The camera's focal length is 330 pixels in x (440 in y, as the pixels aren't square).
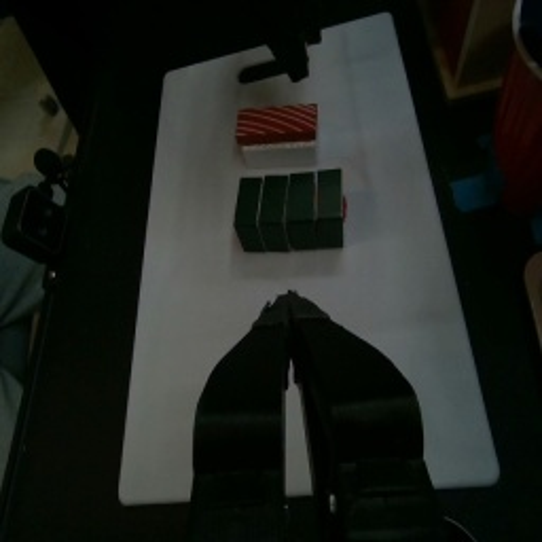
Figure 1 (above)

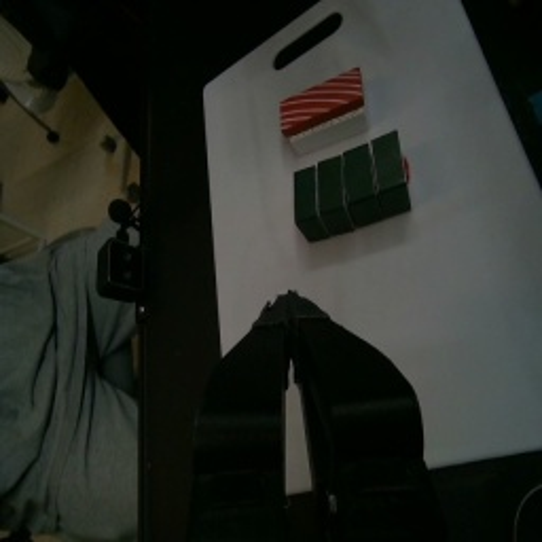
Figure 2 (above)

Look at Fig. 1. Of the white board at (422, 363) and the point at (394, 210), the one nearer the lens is the white board at (422, 363).
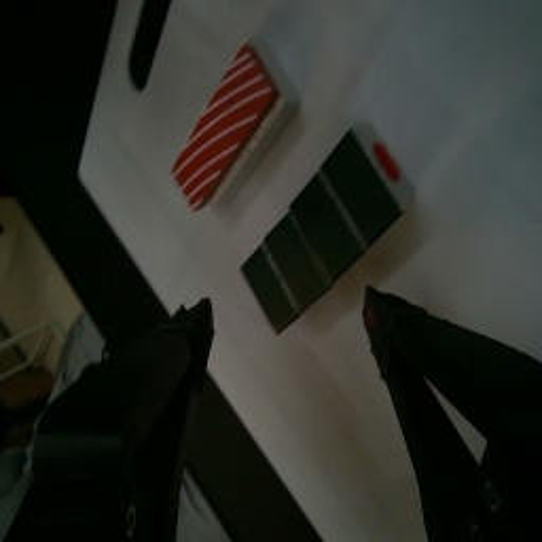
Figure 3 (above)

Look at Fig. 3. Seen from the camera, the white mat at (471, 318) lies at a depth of 18.2 centimeters.
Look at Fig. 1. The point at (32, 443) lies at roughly 28.6 centimeters from the camera.
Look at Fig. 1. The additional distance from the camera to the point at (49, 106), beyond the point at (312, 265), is 161.5 centimeters.
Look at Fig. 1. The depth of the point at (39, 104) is 196.6 centimeters.
